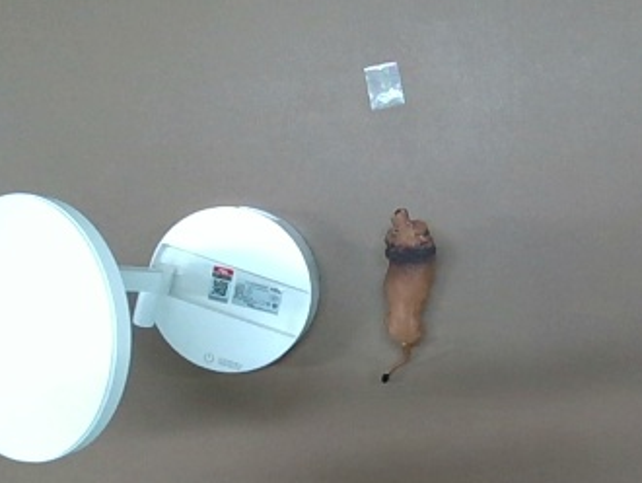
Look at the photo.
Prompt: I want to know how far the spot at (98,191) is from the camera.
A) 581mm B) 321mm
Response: A)

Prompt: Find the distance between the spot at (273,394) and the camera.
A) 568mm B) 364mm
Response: A)

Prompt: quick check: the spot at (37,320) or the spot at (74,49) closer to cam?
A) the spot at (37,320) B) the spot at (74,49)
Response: A)

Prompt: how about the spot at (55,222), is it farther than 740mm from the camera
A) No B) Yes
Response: A)

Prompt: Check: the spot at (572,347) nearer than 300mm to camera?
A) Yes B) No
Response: B)

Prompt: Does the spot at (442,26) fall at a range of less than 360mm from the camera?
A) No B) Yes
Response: A)

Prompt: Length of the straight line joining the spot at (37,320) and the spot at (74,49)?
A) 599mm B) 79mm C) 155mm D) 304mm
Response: D)

